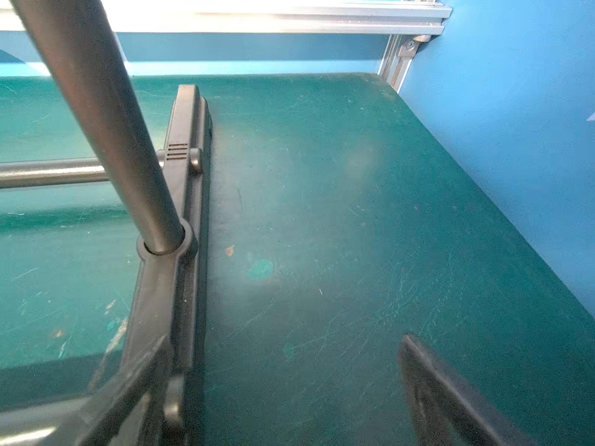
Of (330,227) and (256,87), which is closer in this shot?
(330,227)

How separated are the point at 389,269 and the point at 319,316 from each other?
7.2cm

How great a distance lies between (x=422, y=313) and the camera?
0.196 meters

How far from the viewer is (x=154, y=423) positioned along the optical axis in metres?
0.074

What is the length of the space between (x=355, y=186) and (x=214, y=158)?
0.501 feet

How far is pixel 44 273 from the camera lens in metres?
0.163

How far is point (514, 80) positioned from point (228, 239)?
335mm

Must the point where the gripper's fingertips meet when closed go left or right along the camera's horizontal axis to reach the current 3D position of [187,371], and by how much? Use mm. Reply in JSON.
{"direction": "left", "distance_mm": 52}

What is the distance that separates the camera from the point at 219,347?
0.519ft

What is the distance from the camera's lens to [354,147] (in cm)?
30.8

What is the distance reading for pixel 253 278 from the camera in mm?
189

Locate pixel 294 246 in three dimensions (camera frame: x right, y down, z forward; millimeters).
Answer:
(-4, 18, 210)

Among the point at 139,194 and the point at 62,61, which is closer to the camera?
the point at 62,61

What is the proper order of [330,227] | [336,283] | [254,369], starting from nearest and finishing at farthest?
1. [254,369]
2. [336,283]
3. [330,227]

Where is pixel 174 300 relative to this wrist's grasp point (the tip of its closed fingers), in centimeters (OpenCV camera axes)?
(-6.5, -0.8, 3.8)

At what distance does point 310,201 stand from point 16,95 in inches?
15.69

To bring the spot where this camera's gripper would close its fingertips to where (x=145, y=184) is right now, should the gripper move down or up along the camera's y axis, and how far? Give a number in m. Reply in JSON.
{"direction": "up", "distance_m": 0.065}

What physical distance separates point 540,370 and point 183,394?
0.749 feet

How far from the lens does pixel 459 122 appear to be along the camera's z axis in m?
0.344

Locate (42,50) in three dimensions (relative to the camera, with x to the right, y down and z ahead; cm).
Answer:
(-7.8, -4.9, 6.8)

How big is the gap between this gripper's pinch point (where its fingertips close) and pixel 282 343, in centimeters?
7.6

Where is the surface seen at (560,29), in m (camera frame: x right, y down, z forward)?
(0.237, -0.164, 0.243)

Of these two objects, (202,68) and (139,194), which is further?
(202,68)

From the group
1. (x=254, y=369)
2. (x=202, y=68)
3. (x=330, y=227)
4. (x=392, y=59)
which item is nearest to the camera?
(x=254, y=369)

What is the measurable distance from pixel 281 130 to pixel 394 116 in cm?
17.4

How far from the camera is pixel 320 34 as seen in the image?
37.2 centimetres

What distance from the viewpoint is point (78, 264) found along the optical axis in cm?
17.1
